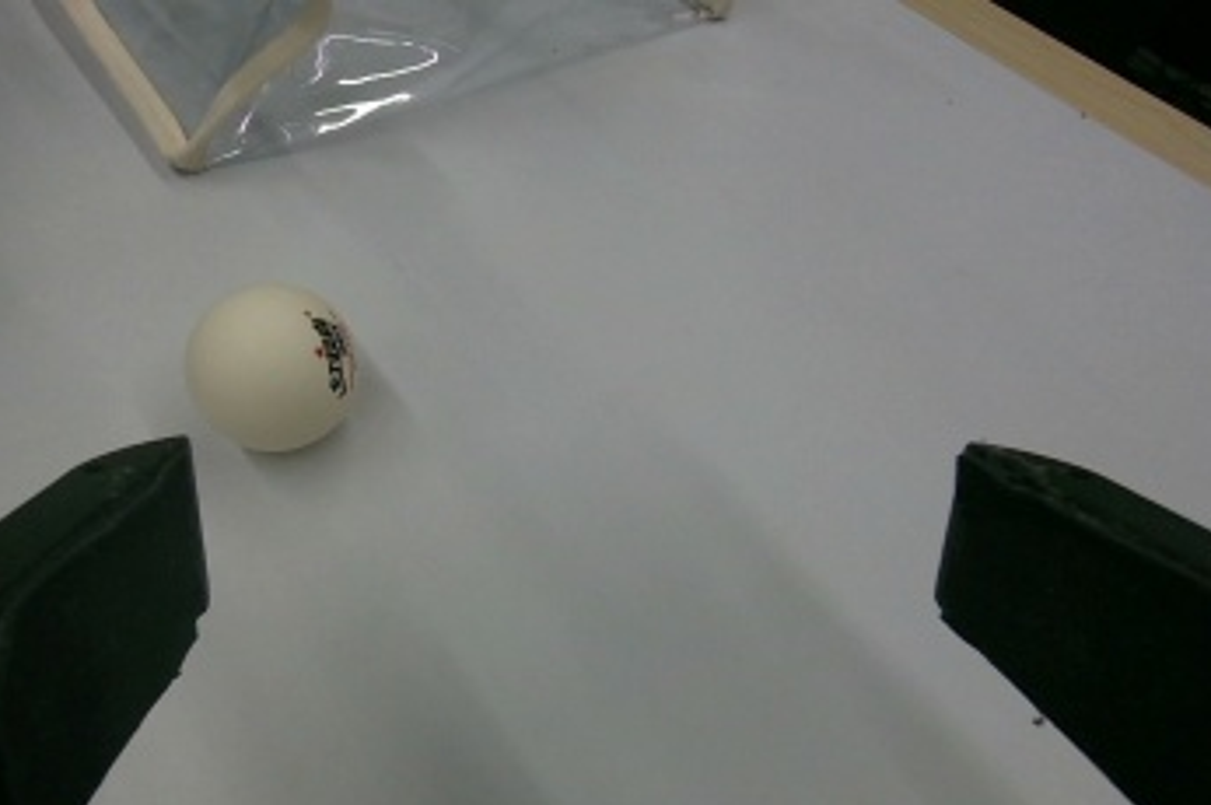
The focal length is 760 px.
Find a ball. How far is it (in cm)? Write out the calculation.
Location: (274, 369)
Opposite edges: (187, 369), (355, 369)
Span in the image = 355 - 187 = 168 px
Physical span ≈ 3.7 cm
Depth = focal length × physical span / span in the image = 760 × 3.7 / 168 = 16.7 cm
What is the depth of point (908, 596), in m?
0.188
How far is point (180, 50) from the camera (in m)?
0.280
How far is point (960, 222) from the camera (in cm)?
27.1
